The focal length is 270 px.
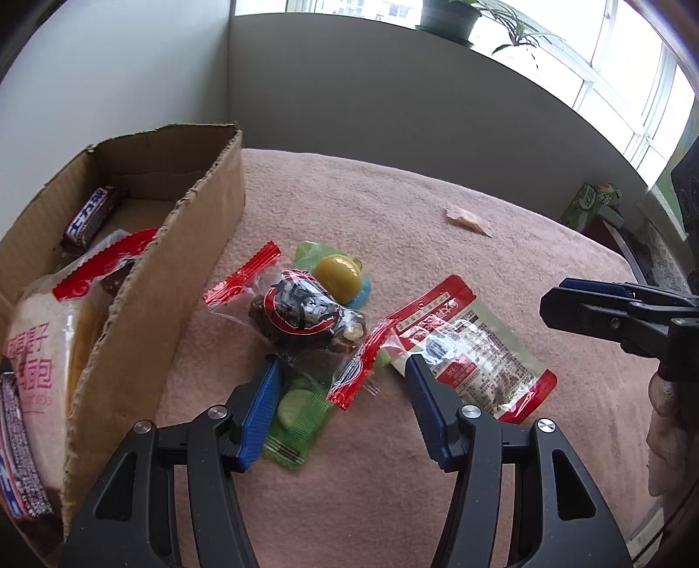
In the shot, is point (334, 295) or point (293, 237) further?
point (293, 237)

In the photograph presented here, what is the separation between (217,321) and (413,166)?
674 mm

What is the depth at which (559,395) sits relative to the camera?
130 millimetres

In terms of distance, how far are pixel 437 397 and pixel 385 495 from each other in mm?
55

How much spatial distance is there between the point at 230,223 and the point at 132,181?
0.116 meters

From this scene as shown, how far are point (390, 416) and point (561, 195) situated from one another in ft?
3.075

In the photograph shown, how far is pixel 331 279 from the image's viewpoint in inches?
5.11

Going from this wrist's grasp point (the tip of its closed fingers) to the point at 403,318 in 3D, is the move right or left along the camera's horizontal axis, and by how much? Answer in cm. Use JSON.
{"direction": "right", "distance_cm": 3.3}

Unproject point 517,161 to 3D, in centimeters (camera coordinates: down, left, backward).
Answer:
(-36.2, -48.8, -58.2)

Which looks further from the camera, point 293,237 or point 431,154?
point 431,154

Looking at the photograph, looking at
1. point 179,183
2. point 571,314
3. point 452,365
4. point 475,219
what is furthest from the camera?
point 475,219

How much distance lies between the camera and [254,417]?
2.99 inches

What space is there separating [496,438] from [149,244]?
4.93 inches

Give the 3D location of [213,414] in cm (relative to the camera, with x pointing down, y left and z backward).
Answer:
(4.0, 4.2, -7.3)

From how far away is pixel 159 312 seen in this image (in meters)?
0.087

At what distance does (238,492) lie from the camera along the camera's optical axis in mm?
82

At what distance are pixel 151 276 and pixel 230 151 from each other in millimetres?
78

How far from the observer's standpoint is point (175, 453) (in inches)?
2.33

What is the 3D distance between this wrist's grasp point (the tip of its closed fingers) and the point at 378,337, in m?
0.024

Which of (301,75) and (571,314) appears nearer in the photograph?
(571,314)

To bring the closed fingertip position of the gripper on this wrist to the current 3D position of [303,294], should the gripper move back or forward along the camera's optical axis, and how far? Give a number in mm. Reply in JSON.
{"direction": "back", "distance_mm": 20}

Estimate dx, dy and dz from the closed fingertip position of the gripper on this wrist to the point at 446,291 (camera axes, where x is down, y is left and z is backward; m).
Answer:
(-0.034, -0.065, -0.031)

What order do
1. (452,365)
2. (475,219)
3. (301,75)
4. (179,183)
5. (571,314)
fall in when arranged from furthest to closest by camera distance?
1. (301,75)
2. (475,219)
3. (179,183)
4. (452,365)
5. (571,314)

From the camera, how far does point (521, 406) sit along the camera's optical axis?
0.113m

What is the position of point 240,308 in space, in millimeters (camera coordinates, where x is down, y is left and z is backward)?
(9, 48, -117)

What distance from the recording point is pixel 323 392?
10.9cm

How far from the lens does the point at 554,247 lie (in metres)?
0.231
